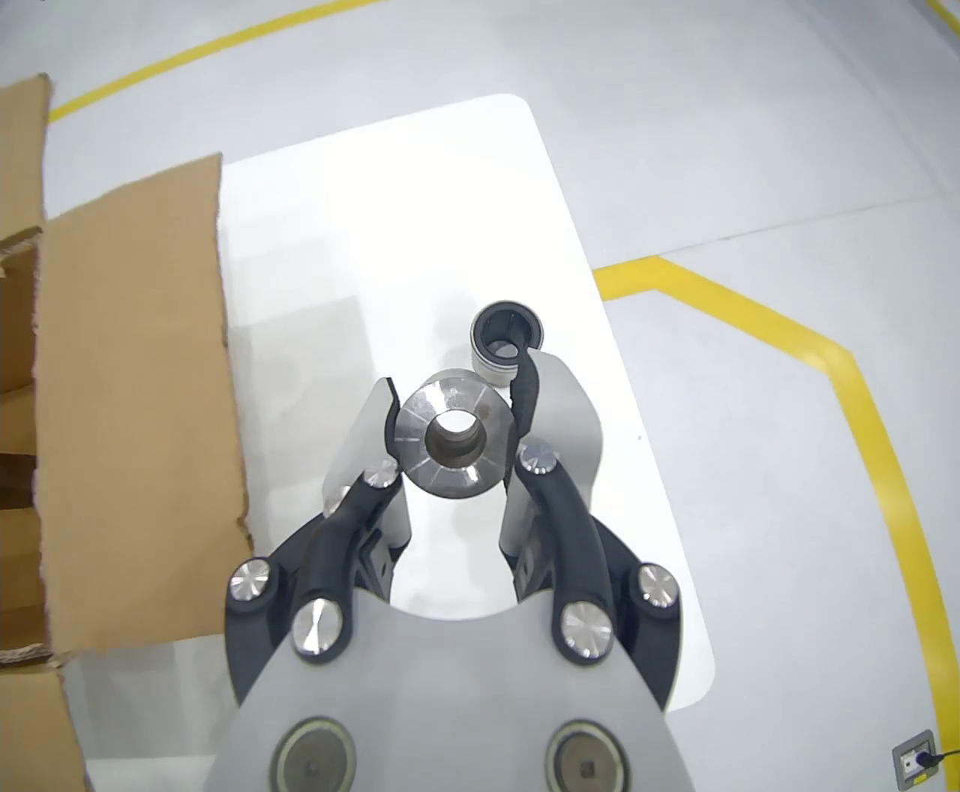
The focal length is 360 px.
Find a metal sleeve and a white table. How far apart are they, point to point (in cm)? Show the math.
Metal sleeve: at (410, 443), depth ≈ 10.3 cm
White table: at (421, 248), depth ≈ 34.7 cm
Difference in the image plane ≈ 15.0 cm
Depth difference = 34.7 - 10.3 = 24.4 cm
Total distance = √(difference in the image plane² + depth difference²) = √(15.0² + 24.4²) = 28.6 cm
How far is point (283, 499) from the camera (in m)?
0.31
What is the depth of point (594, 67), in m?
1.15
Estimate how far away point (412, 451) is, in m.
0.10
